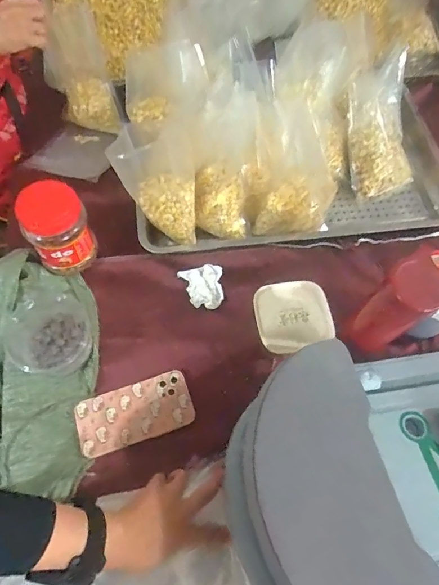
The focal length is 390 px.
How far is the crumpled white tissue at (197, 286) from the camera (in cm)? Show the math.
Edge pixels: (176, 274), (222, 274)
Actual size ≈ 7.6 cm
Size in pixels = 222 - 176 = 46 px
Depth = focal length × actual size / size in pixels = 390 × 7.6 / 46 = 64.4 cm
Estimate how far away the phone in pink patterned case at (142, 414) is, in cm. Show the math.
Edge pixels: (78, 433), (190, 396)
Actual size ≈ 17.3 cm
Size in pixels = √((190 - 78)² + (433 - 396)²) = 118 px
Depth = focal length × actual size / size in pixels = 390 × 17.3 / 118 = 57.2 cm
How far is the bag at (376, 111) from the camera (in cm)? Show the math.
Edge pixels: (391, 50), (396, 190)
Actual size ≈ 26.3 cm
Size in pixels = √((396 - 391)² + (190 - 50)²) = 140 px
Depth = focal length × actual size / size in pixels = 390 × 26.3 / 140 = 73.3 cm
